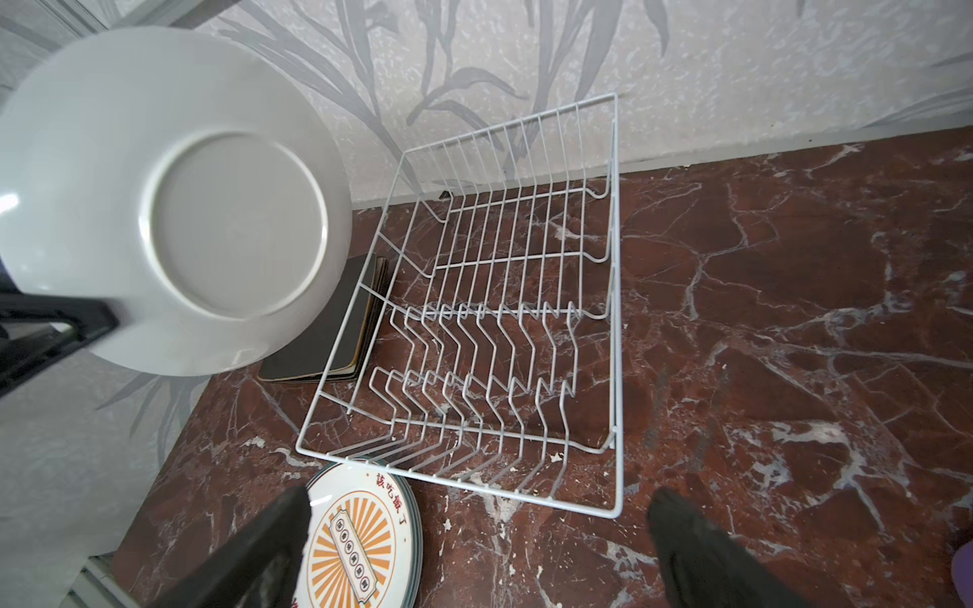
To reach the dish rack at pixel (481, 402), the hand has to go right.
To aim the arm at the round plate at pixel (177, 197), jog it 6 in to the left and 2 in up.
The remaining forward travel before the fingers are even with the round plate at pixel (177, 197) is 5 in.
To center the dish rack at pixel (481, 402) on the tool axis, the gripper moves 1 in to the right and 8 in down.
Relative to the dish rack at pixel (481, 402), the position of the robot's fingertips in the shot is lower.
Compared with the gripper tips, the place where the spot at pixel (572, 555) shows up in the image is lower.
